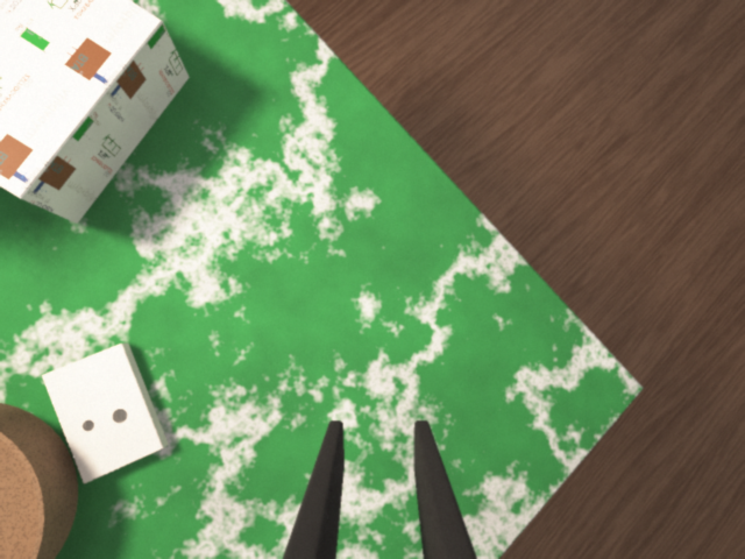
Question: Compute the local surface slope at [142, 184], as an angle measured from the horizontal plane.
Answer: 0 deg

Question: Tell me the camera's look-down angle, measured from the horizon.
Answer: 80 deg

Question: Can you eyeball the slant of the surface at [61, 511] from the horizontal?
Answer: 90 deg

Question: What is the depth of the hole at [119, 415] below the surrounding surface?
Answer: 7 mm

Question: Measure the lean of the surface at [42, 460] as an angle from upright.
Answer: 0 deg

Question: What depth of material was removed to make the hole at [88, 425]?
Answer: 5 mm

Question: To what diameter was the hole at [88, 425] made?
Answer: 7 mm

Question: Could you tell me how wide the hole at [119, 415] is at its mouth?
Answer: 8 mm

